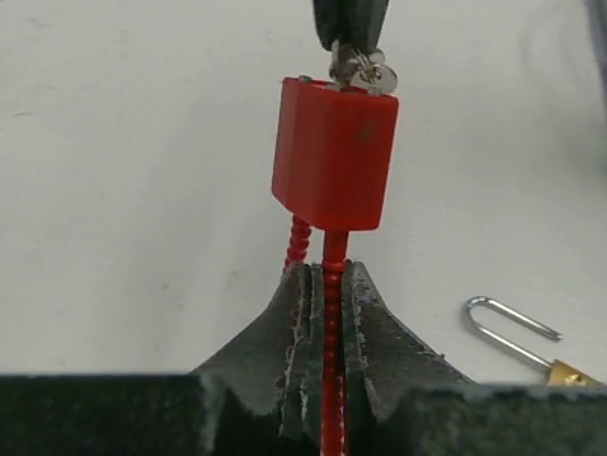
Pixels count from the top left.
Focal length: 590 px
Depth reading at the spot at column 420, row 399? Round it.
3 cm
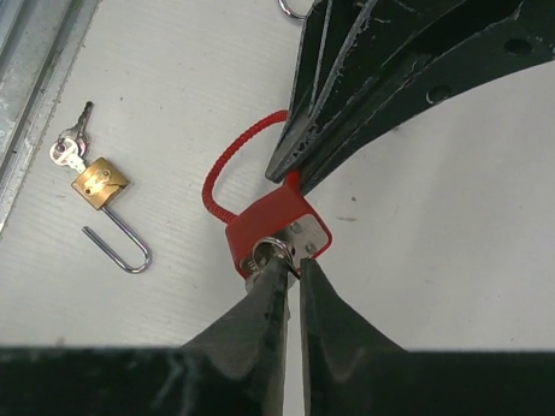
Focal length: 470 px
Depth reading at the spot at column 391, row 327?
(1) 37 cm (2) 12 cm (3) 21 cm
(1)
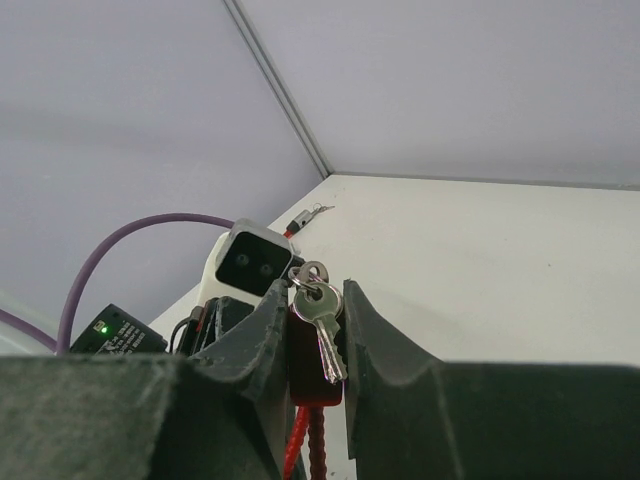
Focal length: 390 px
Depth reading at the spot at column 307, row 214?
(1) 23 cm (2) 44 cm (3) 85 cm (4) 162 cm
(3)
